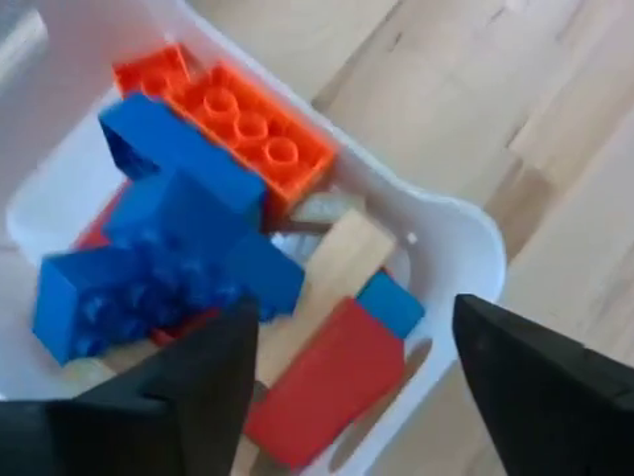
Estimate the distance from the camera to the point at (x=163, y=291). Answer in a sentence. In camera coordinates, the point at (x=163, y=291) has a depth of 0.152 meters.
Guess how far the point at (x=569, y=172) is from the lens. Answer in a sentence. In this image, the depth of the point at (x=569, y=172) is roughly 0.225 meters.
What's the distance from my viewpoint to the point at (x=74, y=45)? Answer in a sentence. The depth of the point at (x=74, y=45) is 0.183 meters.
